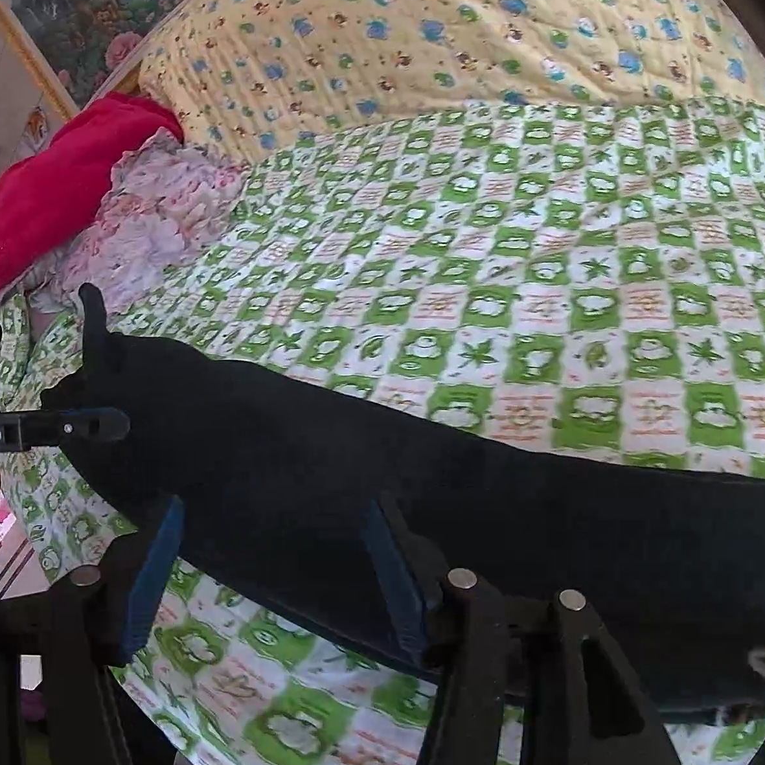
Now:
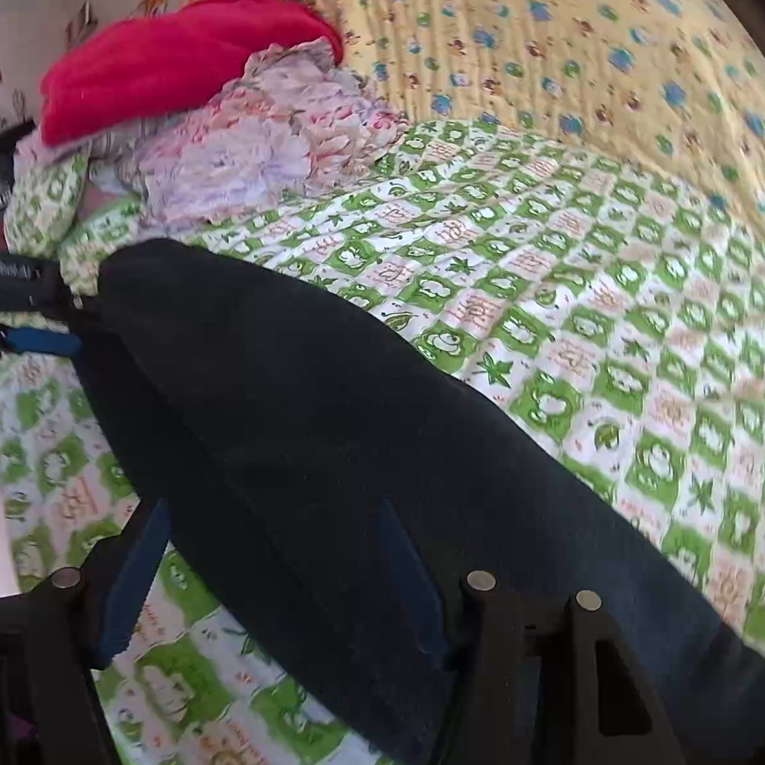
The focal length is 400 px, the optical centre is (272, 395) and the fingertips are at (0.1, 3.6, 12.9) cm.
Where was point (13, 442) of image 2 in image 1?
[43, 531]
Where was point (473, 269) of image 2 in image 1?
[287, 275]
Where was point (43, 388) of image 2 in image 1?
[54, 491]
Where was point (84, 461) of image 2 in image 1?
[98, 526]
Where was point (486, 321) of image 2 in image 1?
[289, 310]
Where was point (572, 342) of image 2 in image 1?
[352, 295]
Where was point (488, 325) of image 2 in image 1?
[289, 312]
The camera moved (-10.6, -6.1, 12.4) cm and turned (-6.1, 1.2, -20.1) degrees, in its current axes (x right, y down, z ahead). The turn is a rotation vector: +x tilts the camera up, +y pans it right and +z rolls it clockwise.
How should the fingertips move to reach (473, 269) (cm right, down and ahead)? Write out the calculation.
Same point in image 1: (287, 275)
Lens distortion: too large to triangulate
Depth by eye ≈ 28.7 cm
Right of the camera ≈ 16.5 cm
Down from the camera ≈ -10.4 cm
Offset = (right, down, depth) - fingertips = (16.5, -10.4, 28.7) - (0.1, 3.6, 12.9) = (16.4, -14.0, 15.8) cm
Between the fingers? no
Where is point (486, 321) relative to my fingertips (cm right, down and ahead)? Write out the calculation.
Same point in image 1: (289, 310)
Lens distortion: too large to triangulate
Depth by eye ≈ 24.5 cm
Right of the camera ≈ 14.8 cm
Down from the camera ≈ -5.2 cm
Offset = (right, down, depth) - fingertips = (14.8, -5.2, 24.5) - (0.1, 3.6, 12.9) = (14.7, -8.8, 11.6) cm
Between the fingers? no
